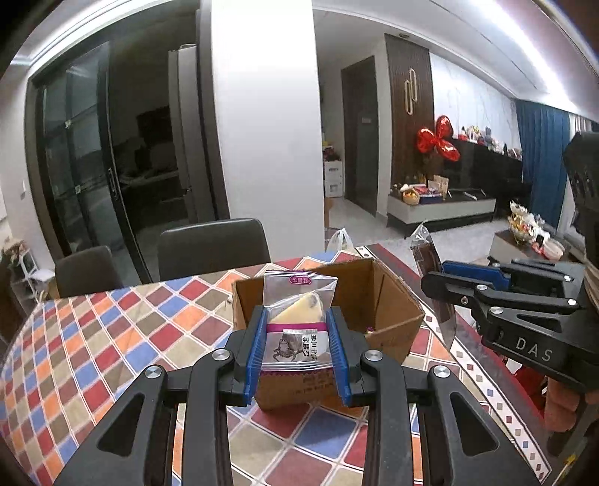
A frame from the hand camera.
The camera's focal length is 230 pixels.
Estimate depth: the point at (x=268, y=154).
48.0 inches
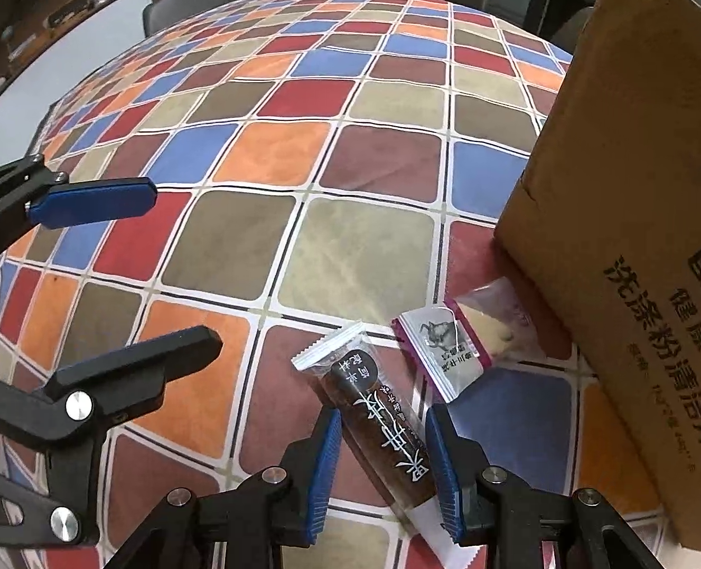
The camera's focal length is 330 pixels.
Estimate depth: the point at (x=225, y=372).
5.4 inches
